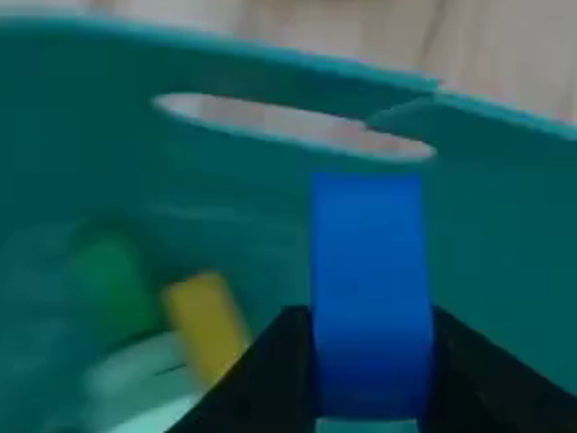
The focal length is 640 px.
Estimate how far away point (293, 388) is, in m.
0.07
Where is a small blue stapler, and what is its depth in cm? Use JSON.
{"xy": [369, 351], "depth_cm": 9.0}
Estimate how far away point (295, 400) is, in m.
0.07
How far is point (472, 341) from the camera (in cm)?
8.9
